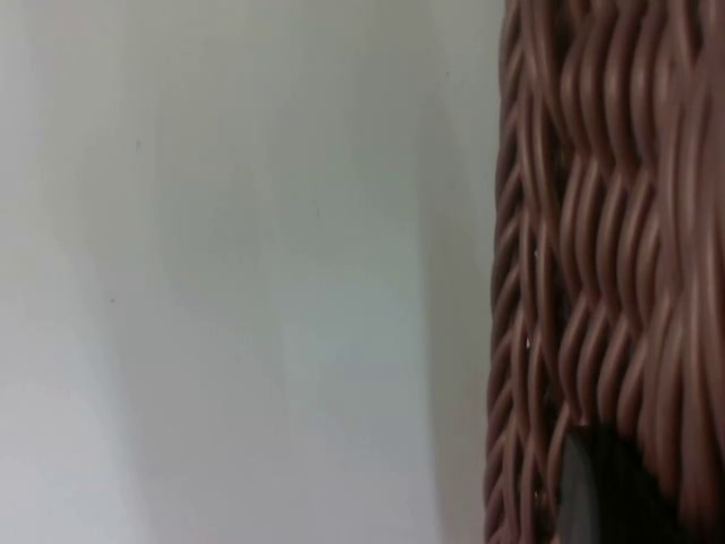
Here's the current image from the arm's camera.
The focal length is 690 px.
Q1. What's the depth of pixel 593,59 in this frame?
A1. In camera coordinates, pixel 593,59 has a depth of 10.8 cm.

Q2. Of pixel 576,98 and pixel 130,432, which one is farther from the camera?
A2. As for pixel 130,432 and pixel 576,98, the farther away is pixel 130,432.

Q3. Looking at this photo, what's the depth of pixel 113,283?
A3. Looking through the camera, pixel 113,283 is about 18.5 cm away.

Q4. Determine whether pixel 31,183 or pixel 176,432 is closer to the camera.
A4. Between pixel 31,183 and pixel 176,432, the lens is nearest to pixel 31,183.

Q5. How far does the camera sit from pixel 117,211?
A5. From where the picture was taken, pixel 117,211 is about 18.3 cm away.

